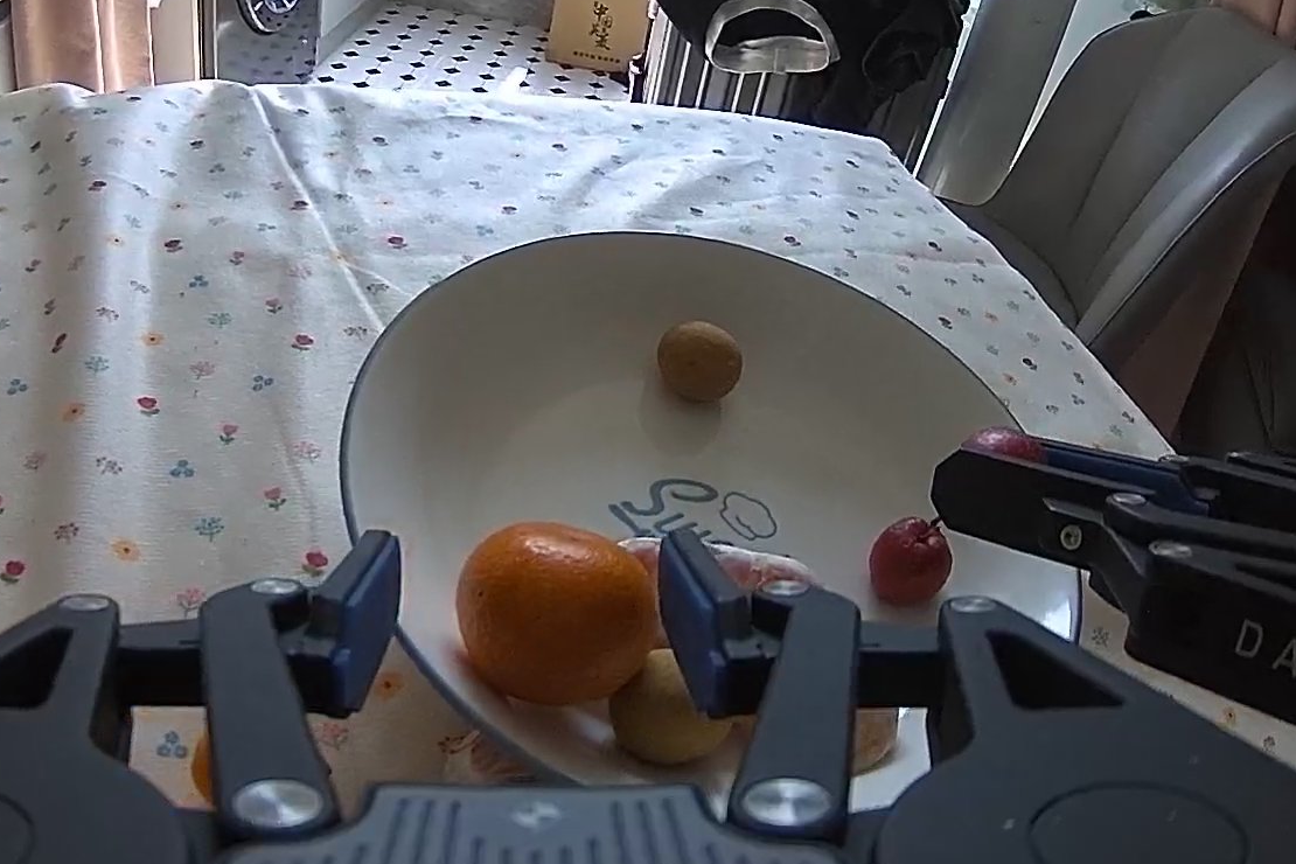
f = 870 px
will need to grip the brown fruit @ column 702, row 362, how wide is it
Approximately 28 millimeters.
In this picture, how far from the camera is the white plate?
Roughly 263 millimeters.
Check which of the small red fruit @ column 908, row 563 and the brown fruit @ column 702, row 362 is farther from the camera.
The brown fruit.
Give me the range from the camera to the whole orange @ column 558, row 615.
Close to 167 millimeters.
